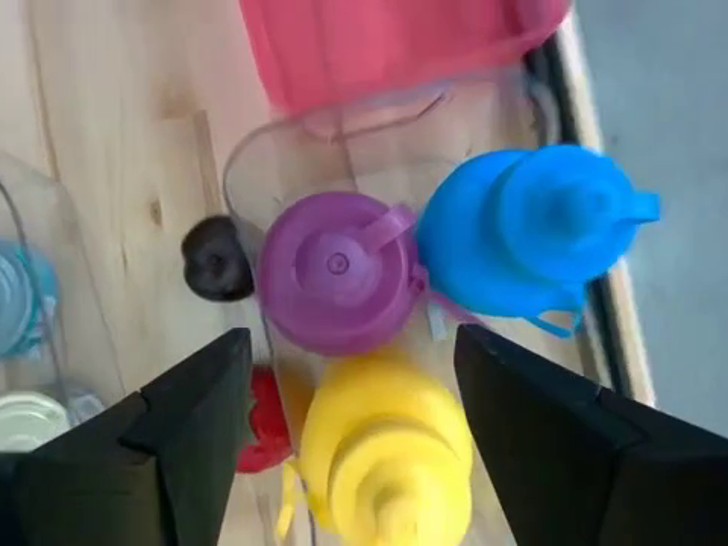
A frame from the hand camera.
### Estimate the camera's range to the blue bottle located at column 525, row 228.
16.8 centimetres

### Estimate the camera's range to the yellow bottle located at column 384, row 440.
16.4 centimetres

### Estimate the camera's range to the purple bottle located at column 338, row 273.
15.5 centimetres

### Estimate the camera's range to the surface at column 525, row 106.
35.8 centimetres

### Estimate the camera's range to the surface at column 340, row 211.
16.7 centimetres

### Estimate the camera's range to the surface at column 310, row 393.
31.4 centimetres

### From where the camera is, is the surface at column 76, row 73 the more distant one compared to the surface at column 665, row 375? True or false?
false

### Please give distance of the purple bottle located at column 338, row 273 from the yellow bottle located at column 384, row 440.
5.7 centimetres

